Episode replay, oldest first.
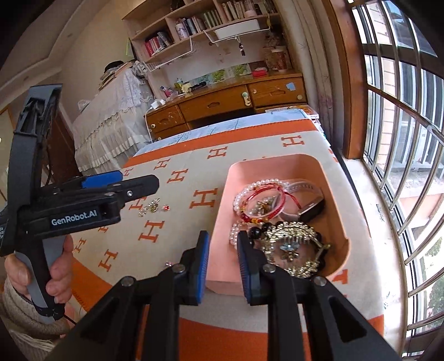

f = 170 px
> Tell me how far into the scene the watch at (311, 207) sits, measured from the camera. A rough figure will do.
~7 inches
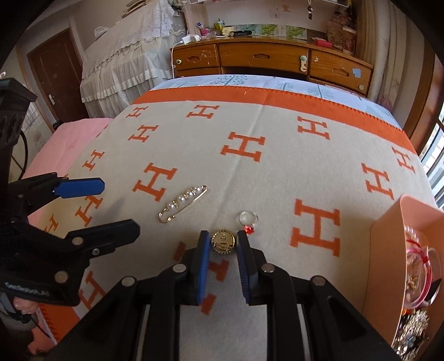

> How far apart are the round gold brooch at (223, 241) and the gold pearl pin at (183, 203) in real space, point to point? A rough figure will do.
~2 inches
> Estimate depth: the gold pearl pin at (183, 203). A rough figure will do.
~6 inches
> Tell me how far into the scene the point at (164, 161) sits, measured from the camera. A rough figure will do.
~8 inches
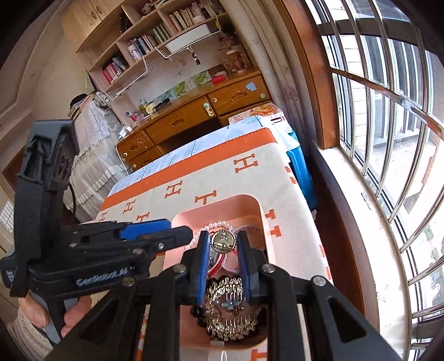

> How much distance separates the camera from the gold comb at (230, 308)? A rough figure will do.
~6 inches
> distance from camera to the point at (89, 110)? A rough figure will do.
~40 inches
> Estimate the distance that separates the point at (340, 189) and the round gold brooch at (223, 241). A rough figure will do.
~26 inches
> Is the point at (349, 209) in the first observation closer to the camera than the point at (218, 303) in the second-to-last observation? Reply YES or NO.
NO
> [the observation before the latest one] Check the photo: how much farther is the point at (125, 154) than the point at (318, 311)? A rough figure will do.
~7 inches
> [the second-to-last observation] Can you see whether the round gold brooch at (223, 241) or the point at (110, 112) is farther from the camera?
the point at (110, 112)
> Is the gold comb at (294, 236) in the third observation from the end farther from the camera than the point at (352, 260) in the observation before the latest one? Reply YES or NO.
YES
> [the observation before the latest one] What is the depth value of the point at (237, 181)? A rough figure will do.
~6 inches
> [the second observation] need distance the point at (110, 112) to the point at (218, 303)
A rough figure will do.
~73 inches
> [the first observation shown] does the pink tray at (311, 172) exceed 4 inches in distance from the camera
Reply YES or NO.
YES
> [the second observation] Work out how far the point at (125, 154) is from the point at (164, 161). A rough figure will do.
~3 inches
